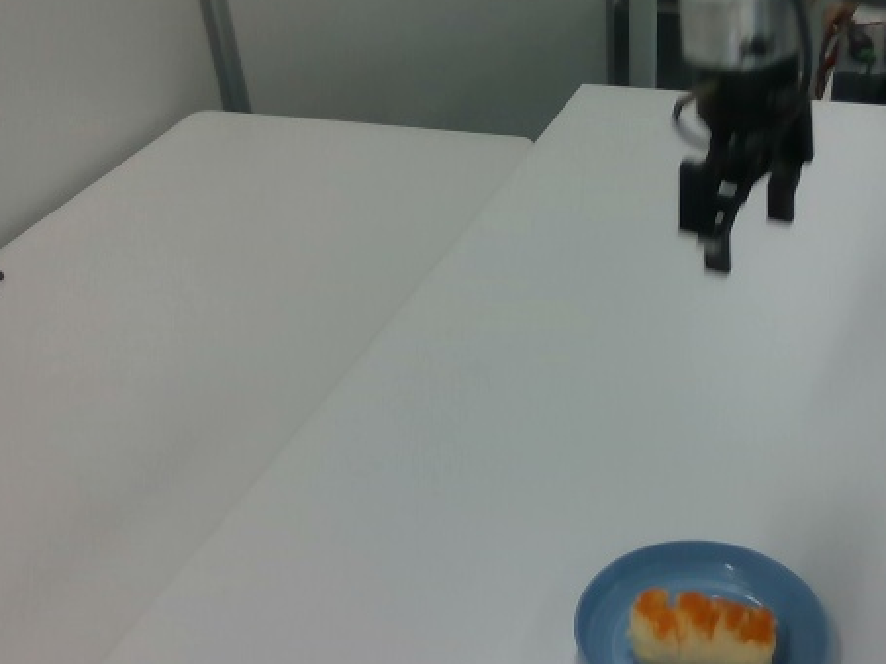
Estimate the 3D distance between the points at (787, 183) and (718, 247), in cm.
9.8
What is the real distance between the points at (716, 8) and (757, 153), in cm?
12.1
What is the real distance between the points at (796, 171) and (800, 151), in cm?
1.7
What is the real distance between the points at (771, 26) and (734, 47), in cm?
2.8
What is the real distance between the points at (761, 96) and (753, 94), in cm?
0.6
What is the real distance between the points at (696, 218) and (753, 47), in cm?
13.3
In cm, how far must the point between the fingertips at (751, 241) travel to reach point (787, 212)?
4.4
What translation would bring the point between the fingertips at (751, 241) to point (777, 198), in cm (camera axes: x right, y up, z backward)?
2.4, 3.7, -1.4
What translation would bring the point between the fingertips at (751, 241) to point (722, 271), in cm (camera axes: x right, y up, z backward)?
-2.9, -2.7, 3.0
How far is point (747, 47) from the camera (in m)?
0.818
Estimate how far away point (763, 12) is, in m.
0.803
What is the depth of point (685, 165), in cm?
87.1
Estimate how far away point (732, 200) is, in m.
0.893
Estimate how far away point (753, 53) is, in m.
0.821
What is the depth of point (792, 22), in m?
0.818
